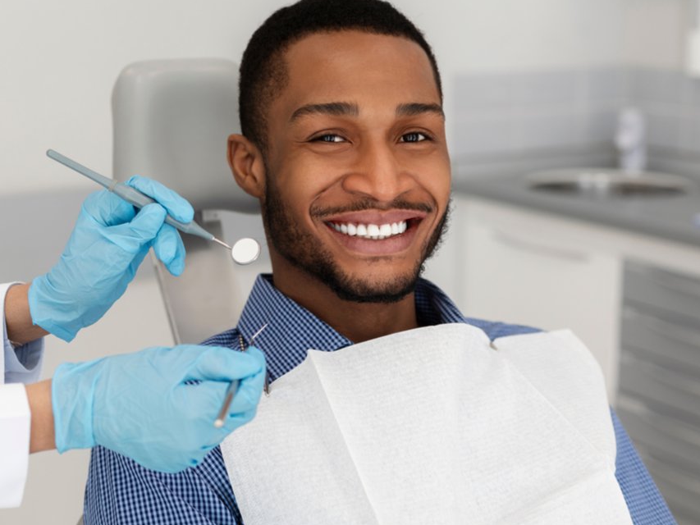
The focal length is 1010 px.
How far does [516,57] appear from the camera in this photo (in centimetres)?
306

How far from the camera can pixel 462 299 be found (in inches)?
118

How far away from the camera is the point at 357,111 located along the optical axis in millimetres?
1419

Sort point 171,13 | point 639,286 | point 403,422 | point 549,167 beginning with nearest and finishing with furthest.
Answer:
point 403,422
point 171,13
point 639,286
point 549,167

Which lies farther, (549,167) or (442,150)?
(549,167)

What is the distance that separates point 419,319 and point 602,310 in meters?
1.22

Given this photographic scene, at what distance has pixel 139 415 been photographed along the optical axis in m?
1.04

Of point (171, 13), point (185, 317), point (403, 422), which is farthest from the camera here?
point (171, 13)

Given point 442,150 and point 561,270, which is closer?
point 442,150

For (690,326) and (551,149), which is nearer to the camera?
(690,326)

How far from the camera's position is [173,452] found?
3.40 ft

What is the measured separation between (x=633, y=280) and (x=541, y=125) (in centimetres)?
80

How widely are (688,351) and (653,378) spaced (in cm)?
13

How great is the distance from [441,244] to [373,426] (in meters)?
0.41

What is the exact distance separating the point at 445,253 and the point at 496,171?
33cm

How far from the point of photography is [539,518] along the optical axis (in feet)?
4.16

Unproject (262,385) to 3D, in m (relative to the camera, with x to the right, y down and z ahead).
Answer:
(-0.09, 0.13, 1.03)

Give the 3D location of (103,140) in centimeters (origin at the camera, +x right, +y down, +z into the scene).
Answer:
(-50, -25, 206)

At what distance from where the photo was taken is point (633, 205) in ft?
8.66

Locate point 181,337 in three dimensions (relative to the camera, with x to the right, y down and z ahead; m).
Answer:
(-0.28, 0.12, 1.66)

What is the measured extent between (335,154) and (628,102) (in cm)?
219

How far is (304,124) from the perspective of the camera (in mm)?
1443

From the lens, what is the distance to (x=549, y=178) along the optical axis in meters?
3.08
